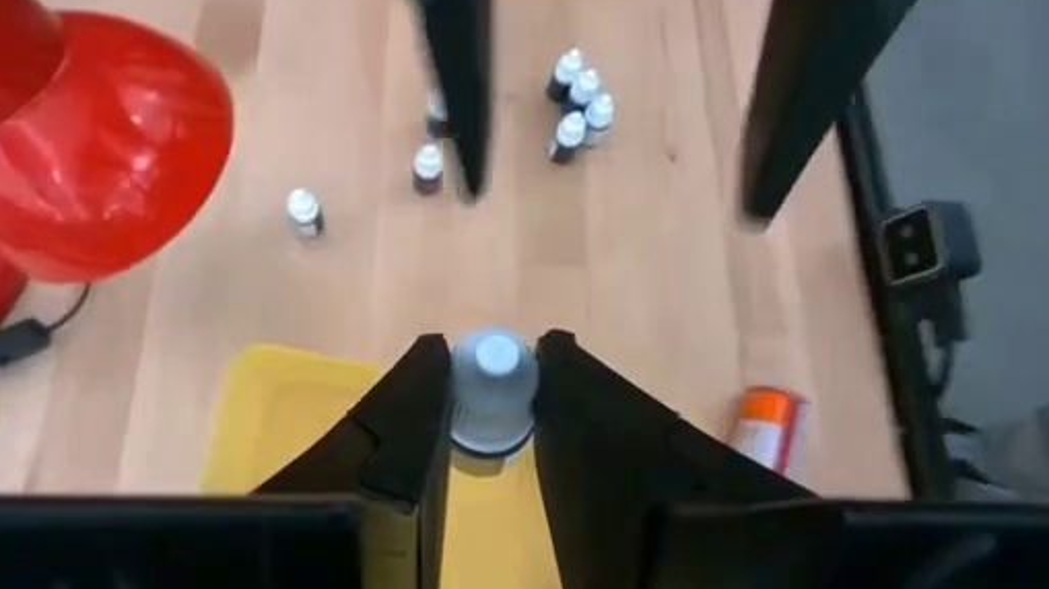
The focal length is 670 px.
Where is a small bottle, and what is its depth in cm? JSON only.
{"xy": [493, 382], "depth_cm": 9.8}
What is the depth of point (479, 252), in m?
0.440
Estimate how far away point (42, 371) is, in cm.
40.1
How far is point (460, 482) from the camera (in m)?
0.389
